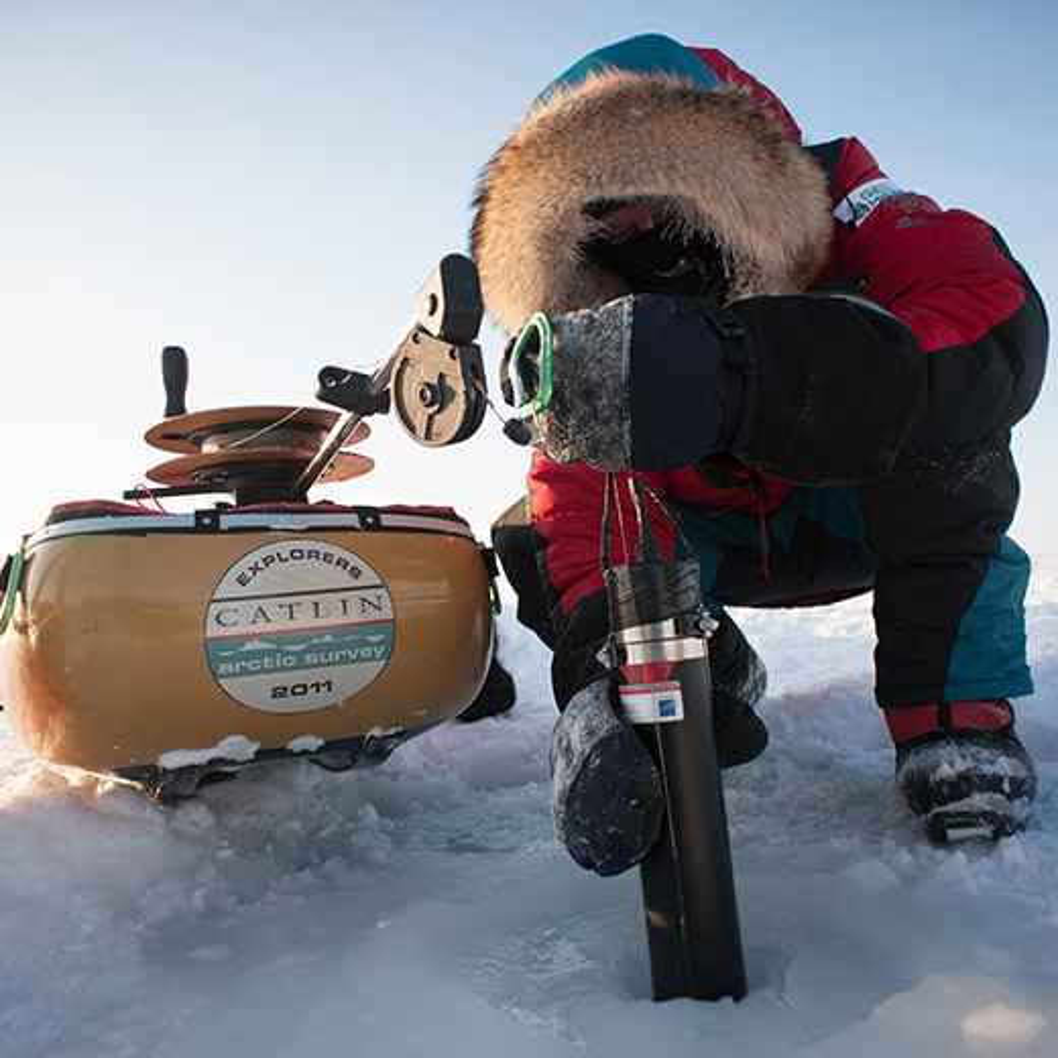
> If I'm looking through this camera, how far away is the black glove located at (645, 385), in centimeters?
approx. 94.2 cm
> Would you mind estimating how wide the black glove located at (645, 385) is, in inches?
approx. 6.6 in
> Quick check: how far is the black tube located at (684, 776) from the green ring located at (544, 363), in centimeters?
approx. 40.7 cm
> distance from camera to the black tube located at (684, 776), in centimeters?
approx. 93.1 cm
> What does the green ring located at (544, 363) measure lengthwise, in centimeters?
approx. 9.9 cm
